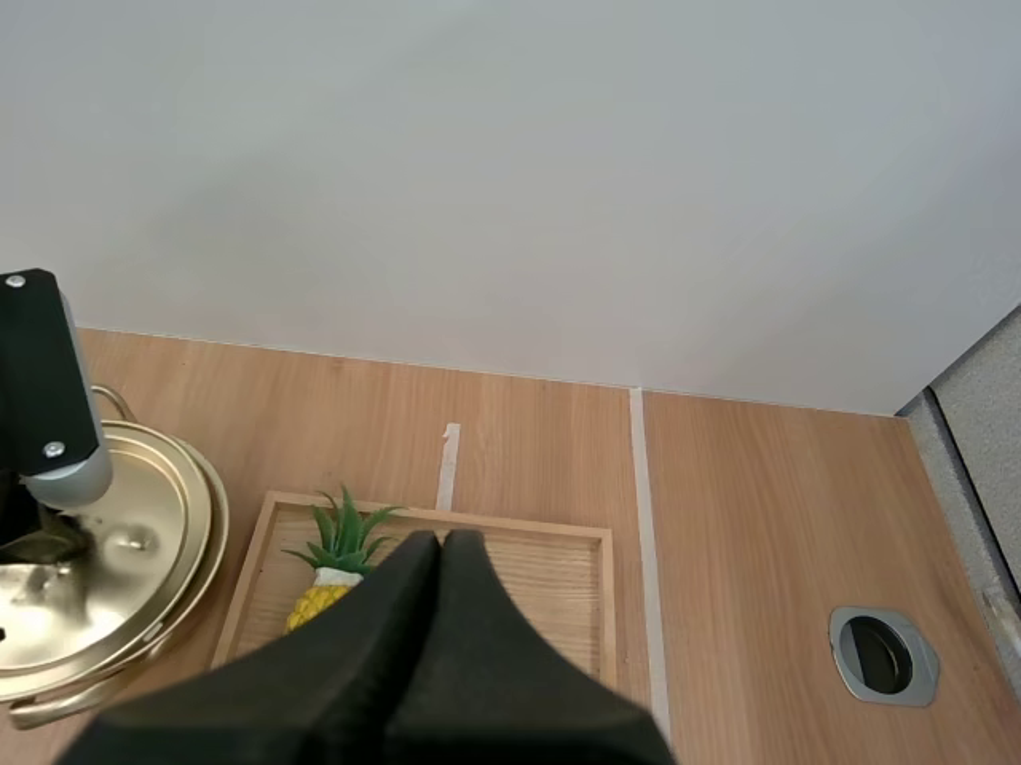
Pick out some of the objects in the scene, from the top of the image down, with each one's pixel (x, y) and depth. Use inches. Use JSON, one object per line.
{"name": "yellow toy pineapple", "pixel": [340, 560], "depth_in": 15.6}
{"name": "wooden tray", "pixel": [560, 577], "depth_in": 18.0}
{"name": "metal pot lid", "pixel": [59, 623], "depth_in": 13.5}

